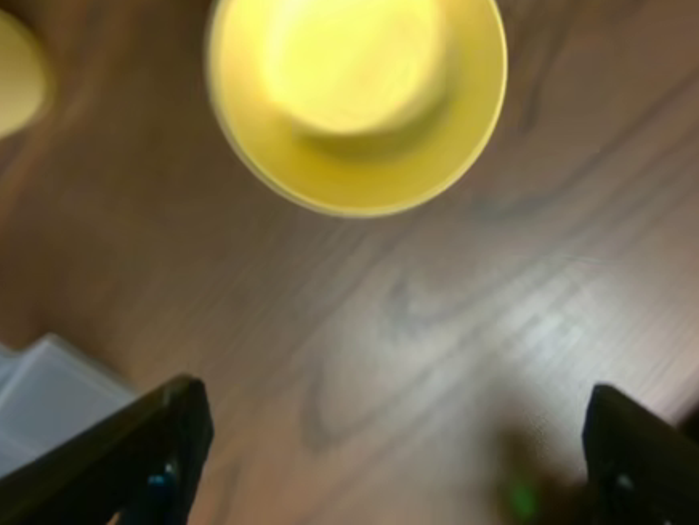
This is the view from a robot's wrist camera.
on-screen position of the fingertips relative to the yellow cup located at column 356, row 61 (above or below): below
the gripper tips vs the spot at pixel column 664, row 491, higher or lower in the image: higher
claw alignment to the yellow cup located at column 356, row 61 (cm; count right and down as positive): [-1.7, -4.3]
